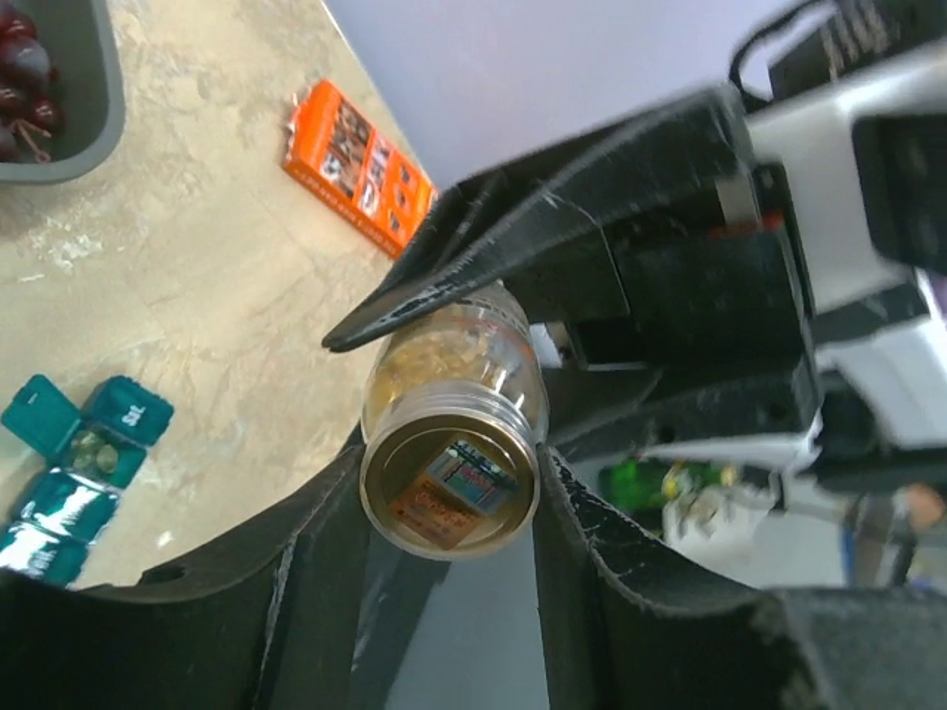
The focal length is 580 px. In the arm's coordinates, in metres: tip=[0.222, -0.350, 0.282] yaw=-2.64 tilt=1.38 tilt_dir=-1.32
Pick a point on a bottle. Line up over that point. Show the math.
Bottle: pixel (455, 410)
Where the gripper would land: (72, 529)
Gap right in the image ≈ -0.025 m (measured parallel to the ground, though from here the point appears right of the landing spot)
Gap up in the image ≈ 0.001 m
Image right, in the arm's axes = (cos(yaw), sin(yaw)) = (cos(-2.64), sin(-2.64)) = (-0.877, -0.481)
Image up, in the arm's axes = (-sin(yaw), cos(yaw)) = (0.481, -0.877)
Move = gap right × image right + gap up × image up = -0.025 × (-0.877, -0.481) + 0.001 × (0.481, -0.877) = (0.022, 0.011) m
Target = tip + move = (0.222, -0.350) + (0.022, 0.011) = (0.244, -0.339) m
Distance to move = √(0.022² + 0.011²) = 0.025 m
Lined up before moving (within 0.02 m)? 0.025 ≥ 0.02, so no
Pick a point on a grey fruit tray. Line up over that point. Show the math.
Grey fruit tray: pixel (77, 37)
Where the gripper would land: (72, 529)
Gap right in the image ≈ -0.075 m
Gap up in the image ≈ 0.249 m
Image right, in the arm's axes = (cos(yaw), sin(yaw)) = (cos(-2.64), sin(-2.64)) = (-0.877, -0.481)
Image up, in the arm's axes = (-sin(yaw), cos(yaw)) = (0.481, -0.877)
Move = gap right × image right + gap up × image up = -0.075 × (-0.877, -0.481) + 0.249 × (0.481, -0.877) = (0.186, -0.182) m
Target = tip + move = (0.222, -0.350) + (0.186, -0.182) = (0.408, -0.532) m
Distance to move = √(0.186² + (-0.182)²) = 0.260 m
Lined up before moving (within 0.02 m)? 0.260 ≥ 0.02, so no
